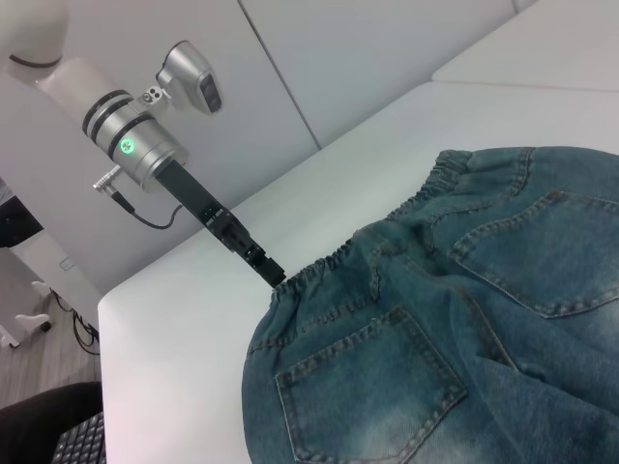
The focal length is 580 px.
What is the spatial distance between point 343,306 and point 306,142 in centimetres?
41.3

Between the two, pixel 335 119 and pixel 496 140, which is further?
pixel 335 119

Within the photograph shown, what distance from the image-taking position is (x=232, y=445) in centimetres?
42.4

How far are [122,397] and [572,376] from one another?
0.409 meters

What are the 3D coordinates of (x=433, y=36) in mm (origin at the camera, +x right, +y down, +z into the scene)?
(174, -291, 870)

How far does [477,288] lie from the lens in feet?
1.342

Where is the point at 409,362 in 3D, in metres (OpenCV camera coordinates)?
(0.064, 0.087, 0.399)

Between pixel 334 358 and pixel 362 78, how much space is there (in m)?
0.519

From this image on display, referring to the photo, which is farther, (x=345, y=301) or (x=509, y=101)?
(x=509, y=101)

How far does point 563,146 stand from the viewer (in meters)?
0.505

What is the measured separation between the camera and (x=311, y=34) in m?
0.800

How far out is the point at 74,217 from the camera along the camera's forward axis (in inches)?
30.81

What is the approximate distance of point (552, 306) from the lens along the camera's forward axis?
1.227ft

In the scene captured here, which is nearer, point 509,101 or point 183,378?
point 183,378

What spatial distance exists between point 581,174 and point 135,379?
0.444m

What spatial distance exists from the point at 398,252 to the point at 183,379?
225mm

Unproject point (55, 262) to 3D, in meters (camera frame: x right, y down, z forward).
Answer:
(-0.716, 0.080, 1.628)

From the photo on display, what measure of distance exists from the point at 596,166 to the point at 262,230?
388 millimetres

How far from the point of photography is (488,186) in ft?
1.721

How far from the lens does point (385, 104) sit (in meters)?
0.877

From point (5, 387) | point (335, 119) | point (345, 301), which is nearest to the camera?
point (345, 301)

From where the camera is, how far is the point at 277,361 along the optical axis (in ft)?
1.551

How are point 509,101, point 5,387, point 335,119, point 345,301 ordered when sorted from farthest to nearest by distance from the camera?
point 5,387 > point 335,119 > point 509,101 > point 345,301
